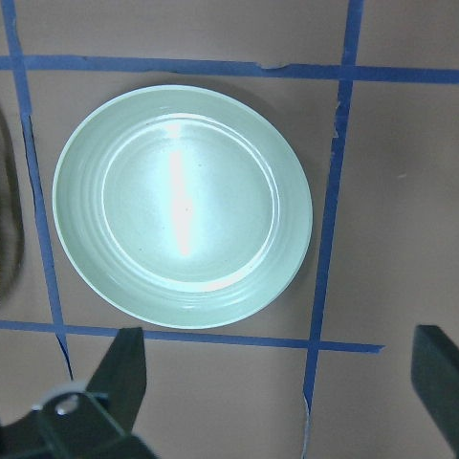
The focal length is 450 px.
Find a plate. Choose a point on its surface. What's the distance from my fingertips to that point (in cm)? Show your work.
Where the fingertips would meet: at (277, 336), depth ≈ 15.9 cm
Plate: at (184, 207), depth ≈ 35.6 cm
Forward = object depth − fingertip depth = 35.6 − 15.9 = 19.7 cm
Right of the fingertips ≈ -6.0 cm
Down from the fingertips ≈ -5.5 cm
Straight-line distance = √(forward² + right² + down²) = √(19.7² + (-6.0)² + (-5.5)²) = 21.3 cm
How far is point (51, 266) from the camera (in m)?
0.39
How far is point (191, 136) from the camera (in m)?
0.33
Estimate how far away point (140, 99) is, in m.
0.31
